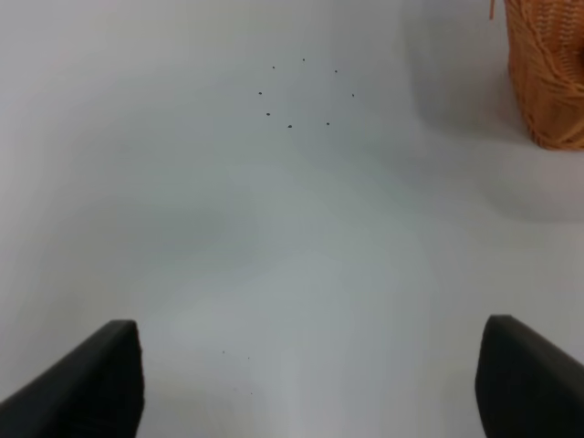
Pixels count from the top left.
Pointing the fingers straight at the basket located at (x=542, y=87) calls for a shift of 18 cm right and 0 cm up.
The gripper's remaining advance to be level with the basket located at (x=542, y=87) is 33 cm.
